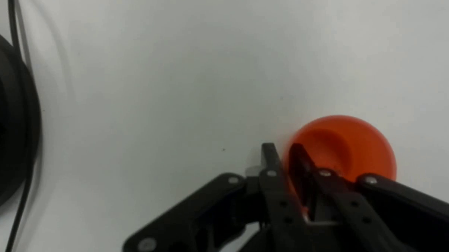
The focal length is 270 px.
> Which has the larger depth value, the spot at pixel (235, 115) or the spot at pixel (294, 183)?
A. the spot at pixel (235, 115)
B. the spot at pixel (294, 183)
A
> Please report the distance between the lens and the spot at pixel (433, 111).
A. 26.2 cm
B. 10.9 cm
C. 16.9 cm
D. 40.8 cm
C
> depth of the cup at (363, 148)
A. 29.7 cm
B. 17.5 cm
B
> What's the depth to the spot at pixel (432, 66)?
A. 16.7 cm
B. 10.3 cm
A
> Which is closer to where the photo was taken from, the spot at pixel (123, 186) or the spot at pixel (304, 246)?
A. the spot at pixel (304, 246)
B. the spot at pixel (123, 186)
A
